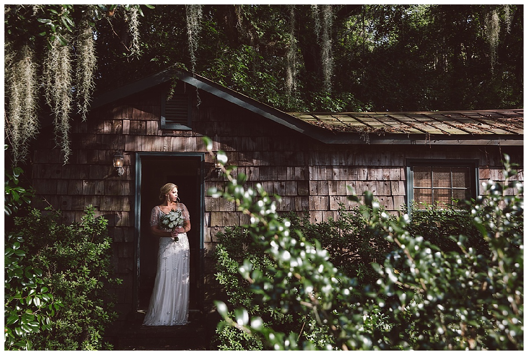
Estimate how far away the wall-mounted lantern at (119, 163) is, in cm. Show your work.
Edge pixels: (118, 151), (118, 176)
Physical size ~ 32.7 cm
Size in the image = 176 - 151 = 25 px
Focal length ~ 400 px
Distance = focal length * physical size / size in the image = 400 * 32.7 / 25 = 523.2 cm
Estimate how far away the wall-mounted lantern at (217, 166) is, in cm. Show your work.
Edge pixels: (217, 151), (217, 177)
Physical size ~ 35.7 cm
Size in the image = 177 - 151 = 26 px
Distance = focal length * physical size / size in the image = 400 * 35.7 / 26 = 549.2 cm
